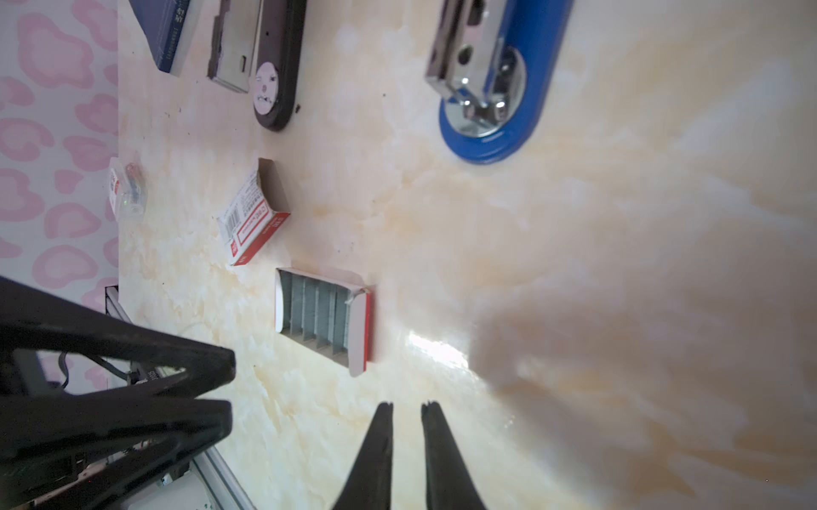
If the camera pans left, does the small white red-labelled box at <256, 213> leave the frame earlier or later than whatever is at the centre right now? later
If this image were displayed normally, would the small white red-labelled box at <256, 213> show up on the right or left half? left
